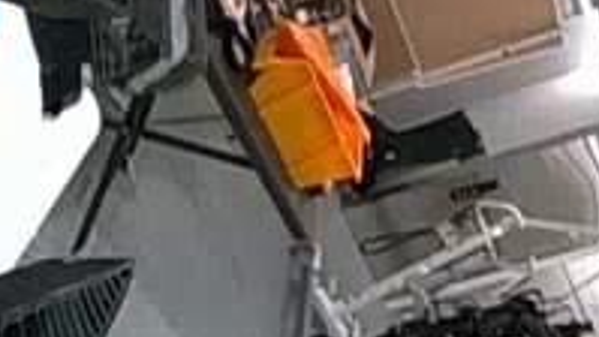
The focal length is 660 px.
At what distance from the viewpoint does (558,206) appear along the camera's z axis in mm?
5328

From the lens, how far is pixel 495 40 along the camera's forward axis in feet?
11.90

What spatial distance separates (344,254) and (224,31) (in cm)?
325.7

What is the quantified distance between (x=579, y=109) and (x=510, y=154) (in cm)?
64.1

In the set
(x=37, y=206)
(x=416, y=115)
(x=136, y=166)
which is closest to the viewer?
(x=37, y=206)

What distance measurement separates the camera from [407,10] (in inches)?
141.67

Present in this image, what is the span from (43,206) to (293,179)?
2.937ft

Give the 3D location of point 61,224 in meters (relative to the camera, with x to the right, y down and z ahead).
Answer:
(-0.663, 0.154, 1.905)

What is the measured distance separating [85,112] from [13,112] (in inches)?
4.90

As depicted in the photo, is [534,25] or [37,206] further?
[534,25]

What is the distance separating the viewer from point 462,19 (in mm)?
3586

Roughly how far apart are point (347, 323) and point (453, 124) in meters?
2.06

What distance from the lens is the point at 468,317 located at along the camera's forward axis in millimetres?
2933

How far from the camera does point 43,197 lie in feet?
2.25

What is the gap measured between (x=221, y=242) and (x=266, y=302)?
43.4cm

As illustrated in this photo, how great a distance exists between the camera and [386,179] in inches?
207.32

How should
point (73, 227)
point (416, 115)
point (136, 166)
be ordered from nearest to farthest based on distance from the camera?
point (73, 227) → point (136, 166) → point (416, 115)

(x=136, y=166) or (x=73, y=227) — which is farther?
(x=136, y=166)

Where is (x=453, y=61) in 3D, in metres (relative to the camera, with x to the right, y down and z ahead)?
(0.900, -0.625, 3.732)

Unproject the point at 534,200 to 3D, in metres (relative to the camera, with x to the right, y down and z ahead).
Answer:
(1.962, 0.263, 5.330)

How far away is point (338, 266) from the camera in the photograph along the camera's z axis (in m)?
4.26

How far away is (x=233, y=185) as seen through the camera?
3.20m
